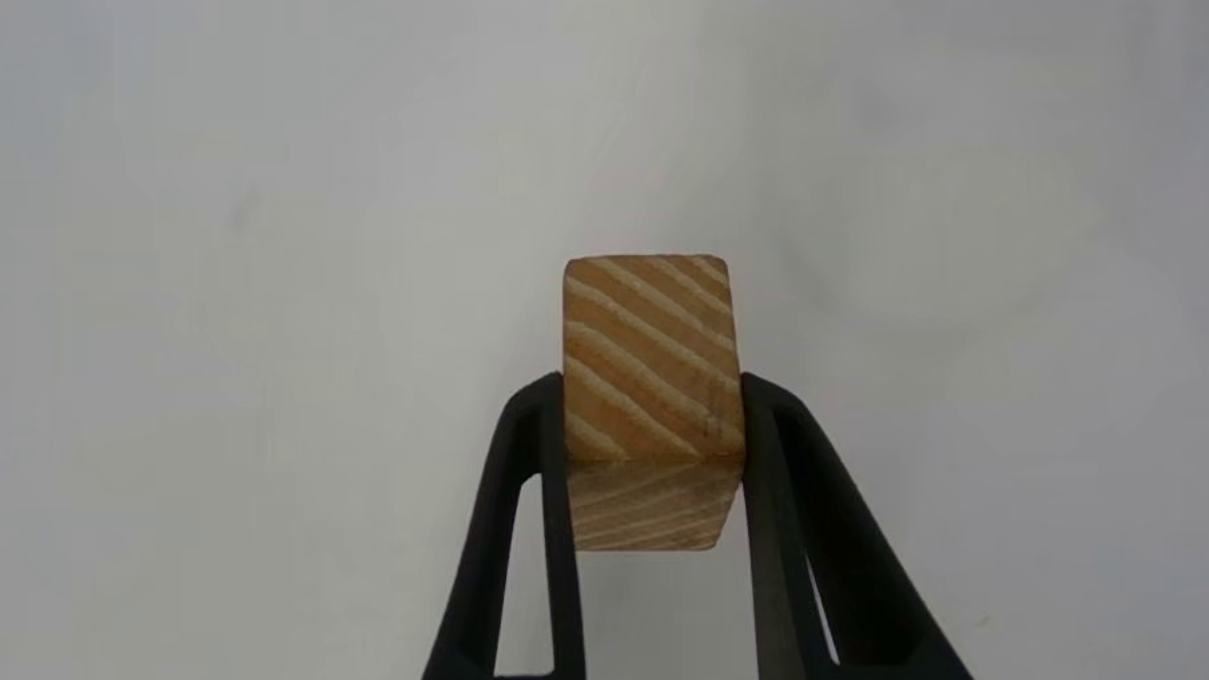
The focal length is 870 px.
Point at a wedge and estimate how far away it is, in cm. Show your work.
Pixel: (649, 350)
Edges: (564, 406), (741, 399)
Size in the image = sqrt((741 - 564)^2 + (406 - 399)^2) = 177 px
Actual size: about 2.5 cm
Distance = focal length * actual size / size in the image = 870 * 2.5 / 177 = 12.3 cm
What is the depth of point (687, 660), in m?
0.295
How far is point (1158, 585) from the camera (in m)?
0.287
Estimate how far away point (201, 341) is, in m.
0.278
